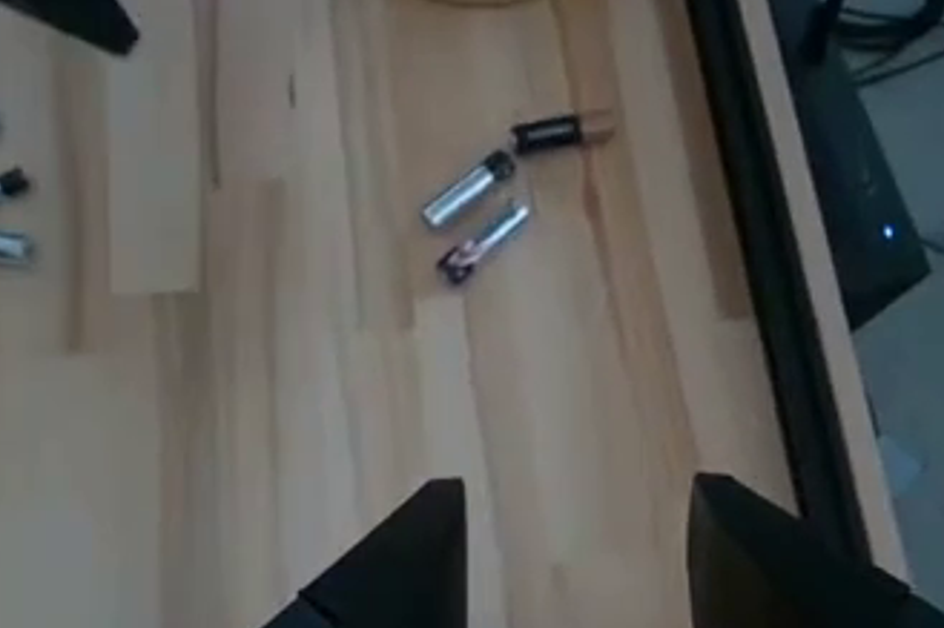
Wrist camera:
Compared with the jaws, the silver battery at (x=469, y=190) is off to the left.
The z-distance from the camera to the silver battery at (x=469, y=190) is 436 millimetres.
